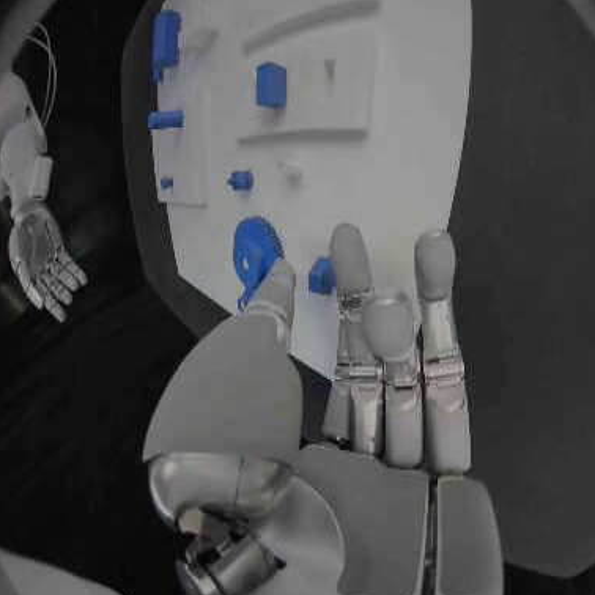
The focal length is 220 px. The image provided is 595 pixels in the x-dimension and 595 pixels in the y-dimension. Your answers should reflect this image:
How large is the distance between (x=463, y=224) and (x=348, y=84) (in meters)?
0.09

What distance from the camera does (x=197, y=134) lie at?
192mm

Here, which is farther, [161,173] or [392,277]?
[161,173]

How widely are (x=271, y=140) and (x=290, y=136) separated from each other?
0.062 feet

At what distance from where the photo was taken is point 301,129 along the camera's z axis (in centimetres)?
12.7

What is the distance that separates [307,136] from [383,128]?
2.06 inches

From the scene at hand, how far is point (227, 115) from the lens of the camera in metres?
0.17

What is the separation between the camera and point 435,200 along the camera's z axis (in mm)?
102

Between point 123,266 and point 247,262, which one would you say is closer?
point 247,262

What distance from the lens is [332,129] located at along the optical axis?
12.3cm

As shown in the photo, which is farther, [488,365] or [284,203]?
[284,203]

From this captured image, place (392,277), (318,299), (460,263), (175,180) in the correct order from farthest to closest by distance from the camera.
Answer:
(175,180), (318,299), (392,277), (460,263)

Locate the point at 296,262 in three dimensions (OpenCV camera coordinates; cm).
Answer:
(-0.1, -2.4, 18.2)

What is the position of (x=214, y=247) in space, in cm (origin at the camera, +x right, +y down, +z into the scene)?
(-10.2, -5.0, 25.7)

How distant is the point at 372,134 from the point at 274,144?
7.6 centimetres

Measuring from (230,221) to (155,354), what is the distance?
2.663 ft

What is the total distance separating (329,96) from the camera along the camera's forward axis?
10.9 centimetres

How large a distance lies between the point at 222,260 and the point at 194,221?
6.8 cm

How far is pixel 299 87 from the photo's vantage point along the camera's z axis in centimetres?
11.7

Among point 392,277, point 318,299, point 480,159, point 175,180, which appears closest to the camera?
point 480,159

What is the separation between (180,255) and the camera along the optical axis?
34.2 cm

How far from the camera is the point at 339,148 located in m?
0.13

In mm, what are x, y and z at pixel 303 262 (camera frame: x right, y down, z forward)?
(4, -24, 178)
